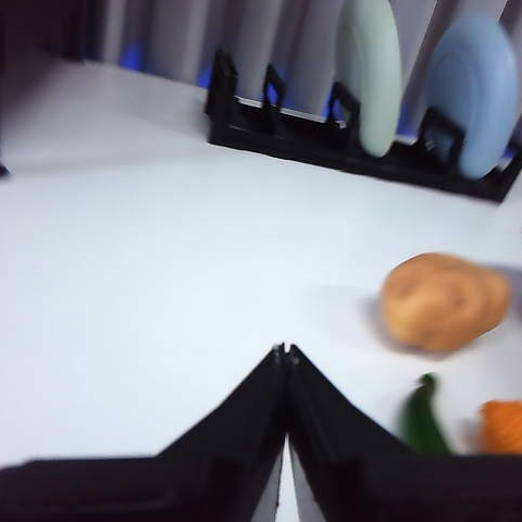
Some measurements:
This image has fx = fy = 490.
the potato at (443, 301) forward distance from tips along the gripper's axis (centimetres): 16
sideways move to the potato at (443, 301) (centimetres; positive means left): -10
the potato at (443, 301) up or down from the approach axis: down
